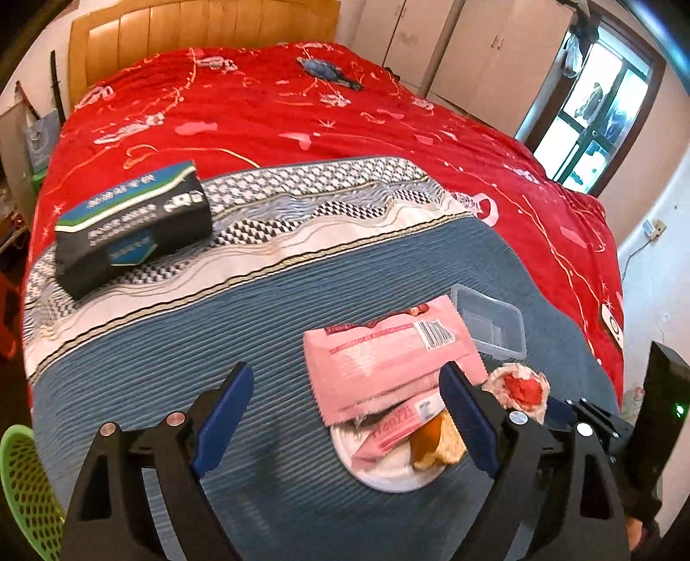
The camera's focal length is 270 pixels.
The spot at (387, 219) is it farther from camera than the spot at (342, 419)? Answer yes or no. yes
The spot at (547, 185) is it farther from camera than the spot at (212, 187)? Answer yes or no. yes
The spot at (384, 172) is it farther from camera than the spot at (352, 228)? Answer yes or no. yes
